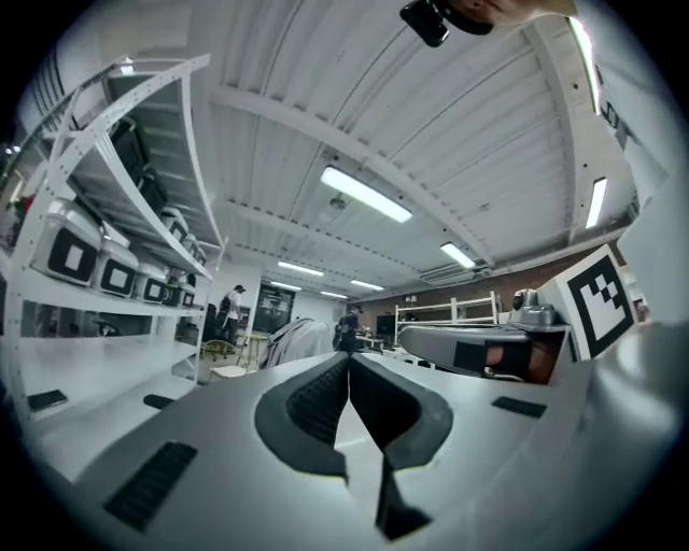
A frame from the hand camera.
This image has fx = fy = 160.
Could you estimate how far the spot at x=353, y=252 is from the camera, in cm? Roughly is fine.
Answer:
363
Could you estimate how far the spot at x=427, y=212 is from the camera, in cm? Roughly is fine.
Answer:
232
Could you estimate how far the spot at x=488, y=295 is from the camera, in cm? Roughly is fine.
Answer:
340
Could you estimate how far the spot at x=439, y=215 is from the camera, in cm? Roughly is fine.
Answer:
205
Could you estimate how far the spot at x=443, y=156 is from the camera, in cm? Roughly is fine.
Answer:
143
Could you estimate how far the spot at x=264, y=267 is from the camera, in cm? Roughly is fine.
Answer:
494
